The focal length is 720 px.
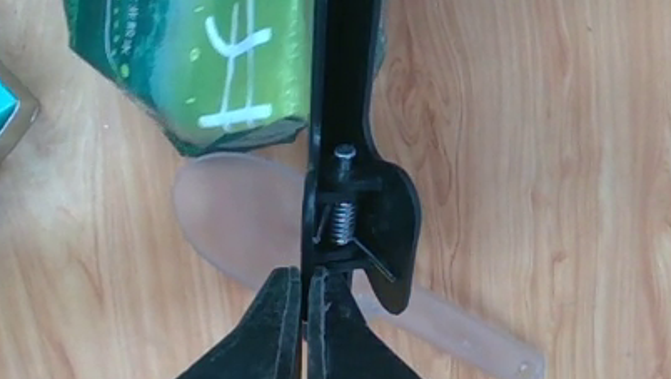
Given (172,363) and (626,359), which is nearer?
(172,363)

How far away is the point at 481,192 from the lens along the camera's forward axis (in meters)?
0.40

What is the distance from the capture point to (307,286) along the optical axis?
0.13 metres

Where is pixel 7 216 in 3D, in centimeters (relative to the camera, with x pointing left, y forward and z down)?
(16.7, 35.5, 1.4)

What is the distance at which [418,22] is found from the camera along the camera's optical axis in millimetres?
385

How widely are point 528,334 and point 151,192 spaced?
0.23 m

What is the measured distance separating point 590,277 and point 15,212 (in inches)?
12.60

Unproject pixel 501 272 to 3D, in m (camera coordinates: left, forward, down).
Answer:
(-0.094, 0.412, 0.048)

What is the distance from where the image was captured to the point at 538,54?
15.77 inches

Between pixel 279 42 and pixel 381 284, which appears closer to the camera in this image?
pixel 381 284

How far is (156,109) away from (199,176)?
0.14 metres

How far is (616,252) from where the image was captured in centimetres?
42.4

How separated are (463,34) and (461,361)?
7.18 inches

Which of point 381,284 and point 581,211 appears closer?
point 381,284

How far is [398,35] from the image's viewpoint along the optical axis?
1.259 feet

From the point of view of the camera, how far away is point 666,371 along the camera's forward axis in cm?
44.1

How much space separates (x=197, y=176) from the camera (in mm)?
371
